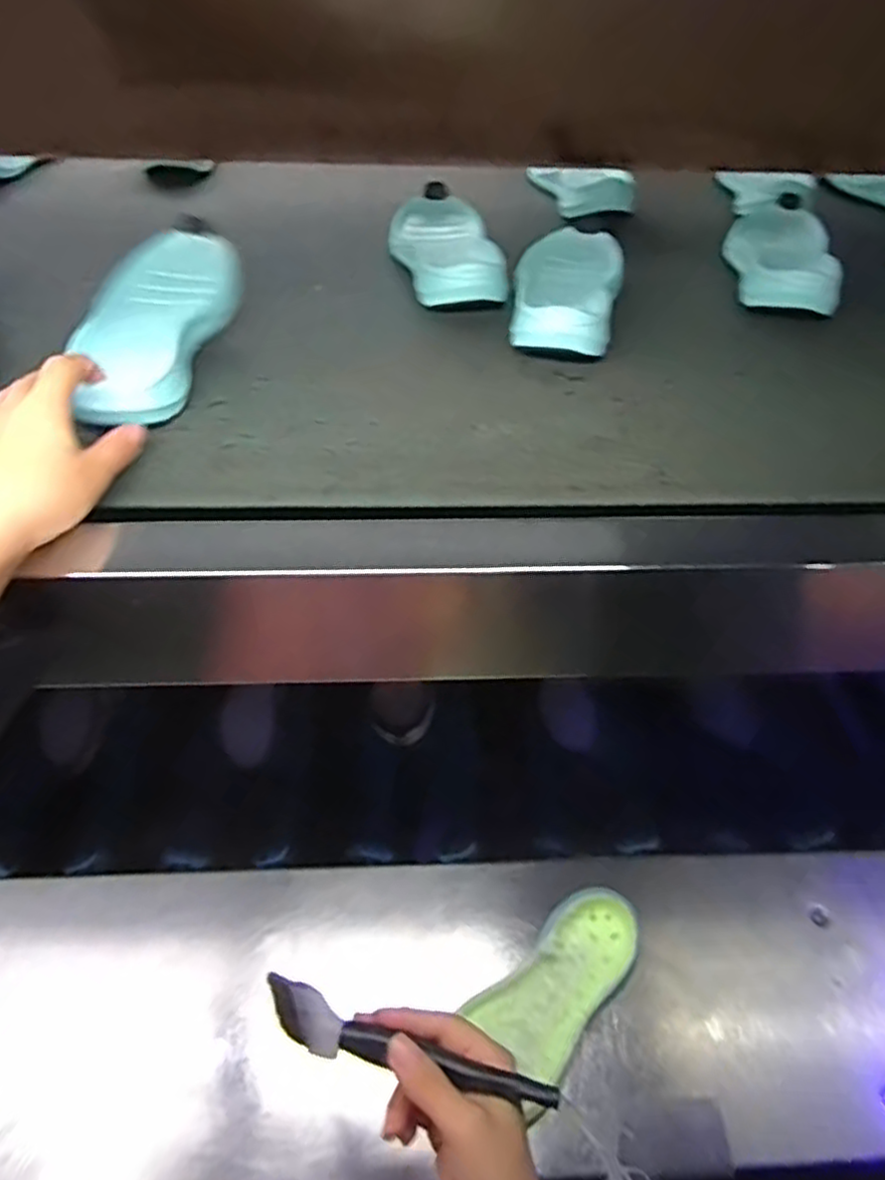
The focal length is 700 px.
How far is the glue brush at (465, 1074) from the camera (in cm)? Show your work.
Edge pixels: (269, 988), (557, 1109)
True size parallel to the image plane ~ 17.2 cm
Apparent size = sqrt((557 - 269)**2 + (1109 - 988)**2) = 312 px
Depth = focal length * true size / apparent size = 700 * 17.2 / 312 = 38.6 cm
